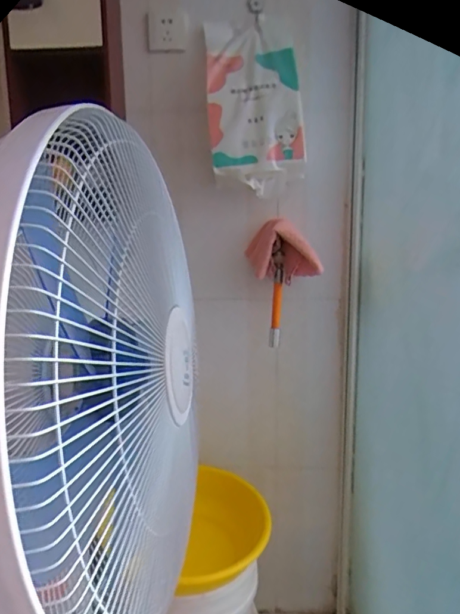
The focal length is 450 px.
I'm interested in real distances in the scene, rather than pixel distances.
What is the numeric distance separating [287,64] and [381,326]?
615 millimetres

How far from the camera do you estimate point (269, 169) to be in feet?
3.187

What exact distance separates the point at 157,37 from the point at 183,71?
10.8 cm

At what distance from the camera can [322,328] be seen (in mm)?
1148

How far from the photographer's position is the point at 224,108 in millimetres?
1006

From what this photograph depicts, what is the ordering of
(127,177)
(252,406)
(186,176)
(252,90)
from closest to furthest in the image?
(127,177)
(252,90)
(186,176)
(252,406)

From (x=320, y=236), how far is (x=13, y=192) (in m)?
1.031

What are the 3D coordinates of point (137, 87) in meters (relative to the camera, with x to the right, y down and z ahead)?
(-0.223, -0.528, 1.082)

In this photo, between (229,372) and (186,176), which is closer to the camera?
(186,176)

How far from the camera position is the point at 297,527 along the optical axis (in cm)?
117.9

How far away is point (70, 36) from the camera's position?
1.074m

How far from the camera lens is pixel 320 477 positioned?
1.127m

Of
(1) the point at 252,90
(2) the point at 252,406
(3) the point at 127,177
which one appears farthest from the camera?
(2) the point at 252,406

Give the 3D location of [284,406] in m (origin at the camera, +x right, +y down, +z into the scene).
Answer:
(0.140, 0.256, 1.156)

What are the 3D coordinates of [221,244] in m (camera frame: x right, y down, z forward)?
(-0.021, -0.151, 1.089)

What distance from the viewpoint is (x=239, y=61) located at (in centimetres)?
101.8

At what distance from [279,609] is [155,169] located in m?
1.270

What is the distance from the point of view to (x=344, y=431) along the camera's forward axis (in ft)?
3.588

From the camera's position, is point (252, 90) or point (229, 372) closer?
point (252, 90)

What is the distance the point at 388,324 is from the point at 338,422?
0.288 meters

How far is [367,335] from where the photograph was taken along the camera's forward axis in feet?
3.425

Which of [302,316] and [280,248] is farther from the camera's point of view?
[302,316]

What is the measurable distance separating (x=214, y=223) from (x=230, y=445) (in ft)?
1.952
